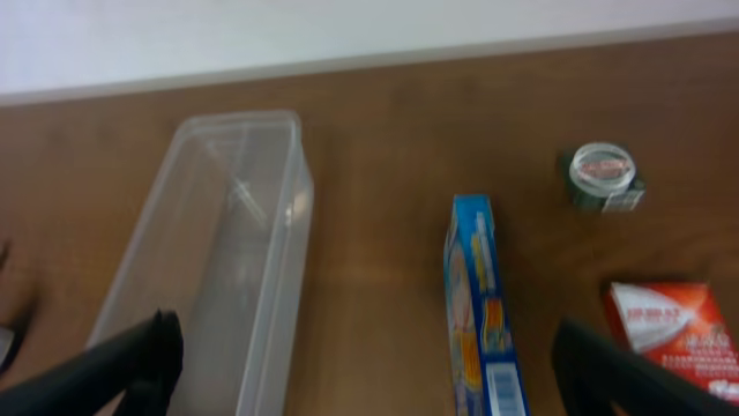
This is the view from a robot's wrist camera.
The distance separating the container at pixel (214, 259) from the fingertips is 35.3 cm.
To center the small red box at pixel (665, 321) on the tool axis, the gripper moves 22.6 cm to the right and 12.5 cm down.
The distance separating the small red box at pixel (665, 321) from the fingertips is 29.9 cm.
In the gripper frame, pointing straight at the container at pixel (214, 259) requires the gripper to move down.
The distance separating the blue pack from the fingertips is 15.7 cm.
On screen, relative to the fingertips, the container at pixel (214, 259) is higher.
